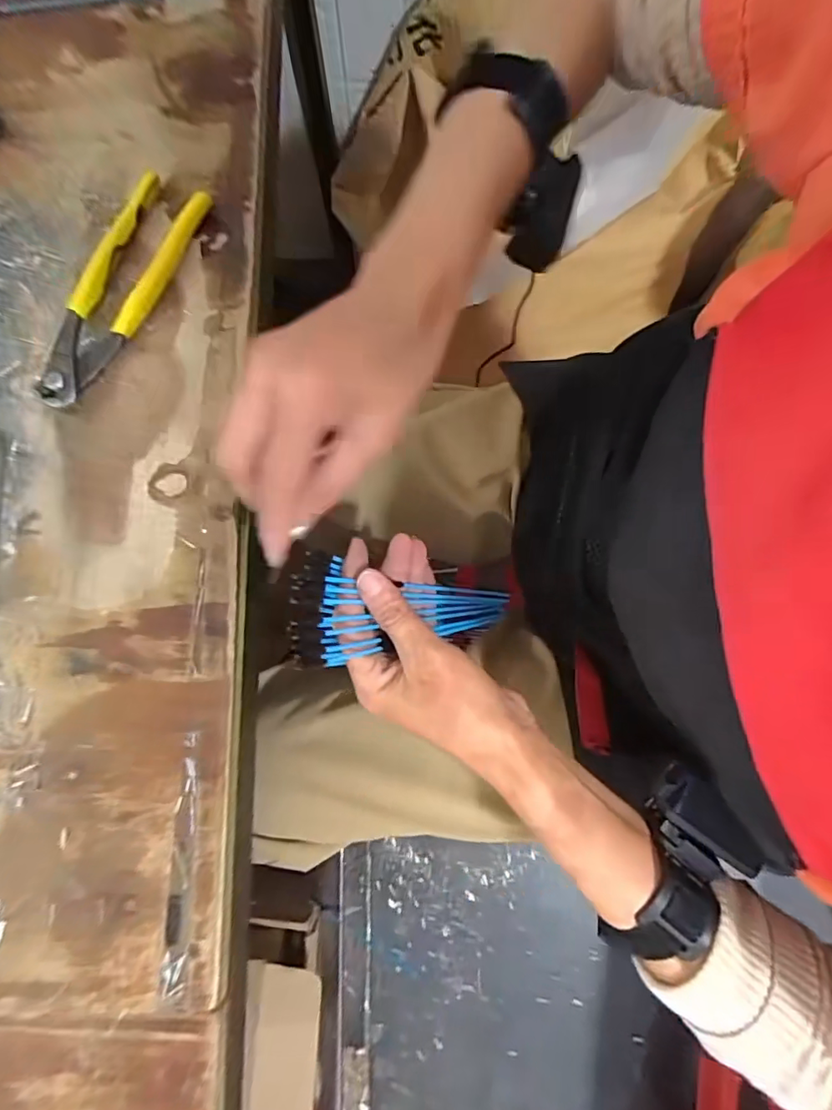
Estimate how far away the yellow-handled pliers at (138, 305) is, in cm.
33.1
